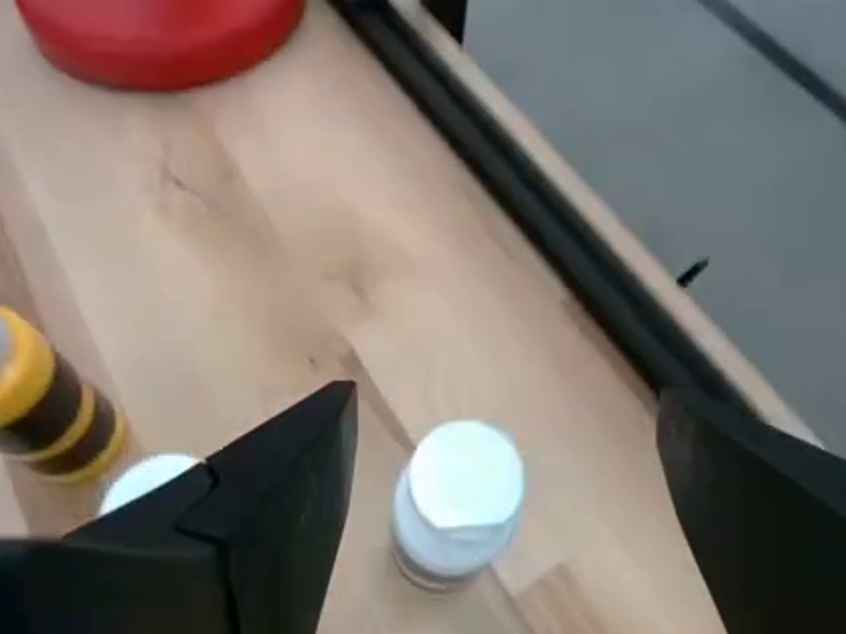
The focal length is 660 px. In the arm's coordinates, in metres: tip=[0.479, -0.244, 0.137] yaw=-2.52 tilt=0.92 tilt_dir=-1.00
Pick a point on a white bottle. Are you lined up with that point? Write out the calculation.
White bottle: pixel (460, 489)
Going straight down, the gripper lands at: (482, 491)
Gap right in the picture ≈ -0.004 m
Gap up in the picture ≈ 0.001 m
Picture right, in the arm's axes = (cos(yaw), sin(yaw)) = (cos(-2.52), sin(-2.52)) = (-0.813, -0.582)
Picture up, in the arm's axes = (-sin(yaw), cos(yaw)) = (0.582, -0.813)
Move = gap right × picture right + gap up × picture up = -0.004 × (-0.813, -0.582) + 0.001 × (0.582, -0.813) = (0.004, 0.002) m
Goal = tip + move = (0.479, -0.244) + (0.004, 0.002) = (0.483, -0.242) m
Distance to move = √(0.004² + 0.002²) = 0.004 m
Lined up (within 0.02 m)? 0.004 < 0.02, so yes
